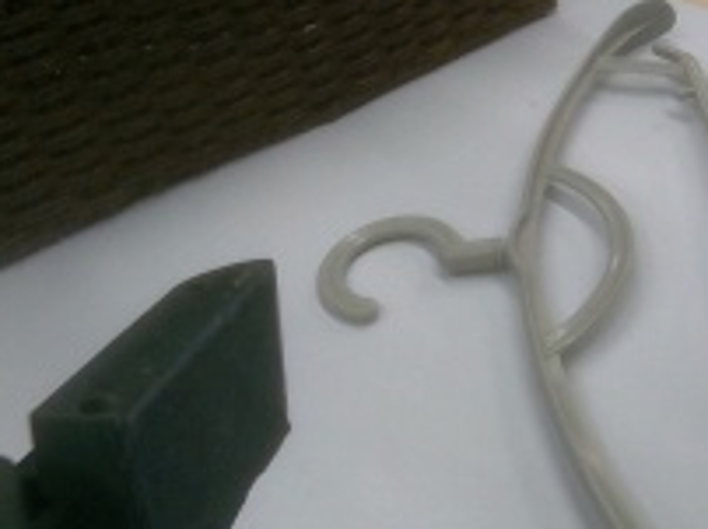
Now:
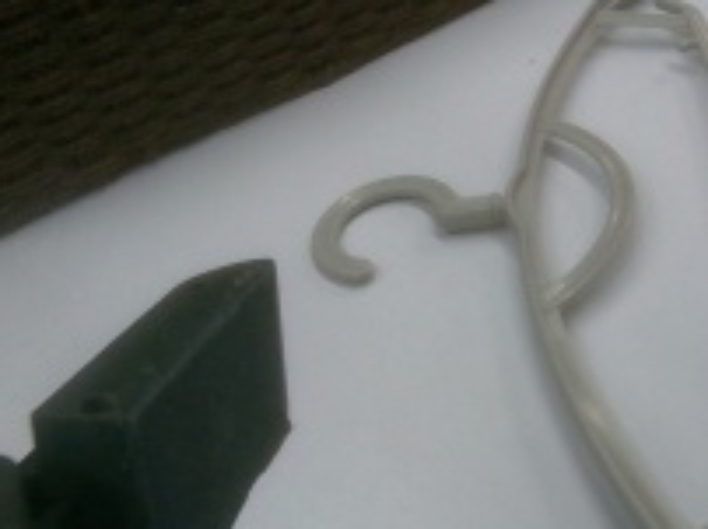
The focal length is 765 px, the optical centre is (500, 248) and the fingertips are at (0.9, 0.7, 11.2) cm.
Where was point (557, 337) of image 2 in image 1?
[557, 382]
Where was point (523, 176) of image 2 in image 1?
[526, 220]
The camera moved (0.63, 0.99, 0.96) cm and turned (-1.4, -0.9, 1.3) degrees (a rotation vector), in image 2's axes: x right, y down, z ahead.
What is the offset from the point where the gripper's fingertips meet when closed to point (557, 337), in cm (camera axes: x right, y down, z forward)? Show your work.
Match in image 1: (557, 382)
Lens distortion: small
Corrected for the turn = (557, 382) rotated by (1.4, 0.9, -1.3) degrees = (572, 362)
Parallax in y = 362 - 337 = 25 px
Pixels from centre = 362 - 248 = 114 px
Depth = (focal length * move down - pixels from centre * move ahead) / parallax = (765 * 0.99 - 114 * 0.96) / 25 = (757.35 - 109.44) / 25 = 647.91 / 25 = 25.9 cm
Right of the camera = (x - centre x) * depth / focal length = (557 - 500) * 25.9 / 765 = 1.9 cm
Down from the camera = (y - centre y) * depth / focal length = (337 - 248) * 25.9 / 765 = 3.0 cm
Offset = (right, down, depth) - fingertips = (1.9, 3.0, 25.9) - (0.9, 0.7, 11.2) = (1.0, 2.3, 14.7) cm
Would the fingertips close on that exact spot? no
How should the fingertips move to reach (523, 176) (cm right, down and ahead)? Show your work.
Match in image 1: (526, 220)
Lens distortion: small
Corrected for the turn = (526, 220) rotated by (1.4, 0.9, -1.3) degrees = (537, 201)
Parallax in y = 201 - 176 = 25 px
Pixels from centre = 201 - 248 = -47 px
Depth = (focal length * move down - pixels from centre * move ahead) / parallax = (765 * 0.99 - (-47) * 0.96) / 25 = (757.35 - (-45.12)) / 25 = 802.47 / 25 = 32.1 cm
Right of the camera = (x - centre x) * depth / focal length = (523 - 500) * 32.1 / 765 = 1.0 cm
Down from the camera = (y - centre y) * depth / focal length = (176 - 248) * 32.1 / 765 = -3.0 cm
Offset = (right, down, depth) - fingertips = (1.0, -3.0, 32.1) - (0.9, 0.7, 11.2) = (0.1, -3.7, 20.9) cm
Would the fingertips close on that exact spot? no
